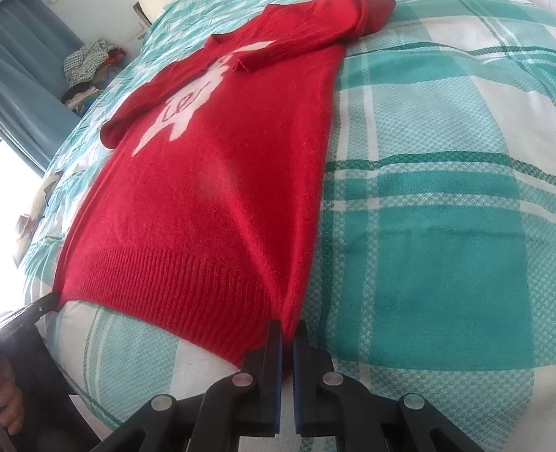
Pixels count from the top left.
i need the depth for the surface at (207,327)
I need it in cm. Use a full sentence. The distance between the lens and the surface at (207,327) is 12.1 centimeters.
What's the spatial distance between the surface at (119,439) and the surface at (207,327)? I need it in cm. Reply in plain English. Straight-line distance, the surface at (119,439) to the surface at (207,327): 8.1 centimeters.
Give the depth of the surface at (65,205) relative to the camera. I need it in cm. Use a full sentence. The camera sees the surface at (65,205) at a depth of 40.7 centimeters.
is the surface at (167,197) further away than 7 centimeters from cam Yes
